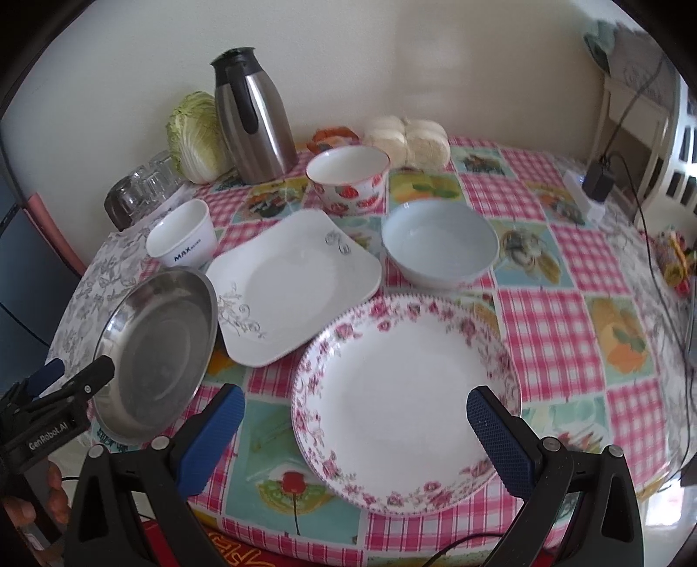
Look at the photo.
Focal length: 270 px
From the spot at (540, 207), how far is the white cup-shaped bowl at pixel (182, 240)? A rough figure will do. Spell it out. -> fifty-one centimetres
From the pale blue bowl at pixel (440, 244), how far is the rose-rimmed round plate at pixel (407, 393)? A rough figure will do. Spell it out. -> fifteen centimetres
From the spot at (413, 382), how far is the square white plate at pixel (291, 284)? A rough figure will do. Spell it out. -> sixteen centimetres
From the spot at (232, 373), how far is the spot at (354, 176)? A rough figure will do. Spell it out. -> thirty-one centimetres
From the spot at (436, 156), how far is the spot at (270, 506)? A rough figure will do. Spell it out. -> forty-nine centimetres
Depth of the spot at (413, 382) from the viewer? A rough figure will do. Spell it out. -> twenty-one centimetres
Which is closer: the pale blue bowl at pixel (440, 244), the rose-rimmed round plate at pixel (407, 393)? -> the rose-rimmed round plate
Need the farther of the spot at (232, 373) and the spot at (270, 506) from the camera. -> the spot at (232, 373)
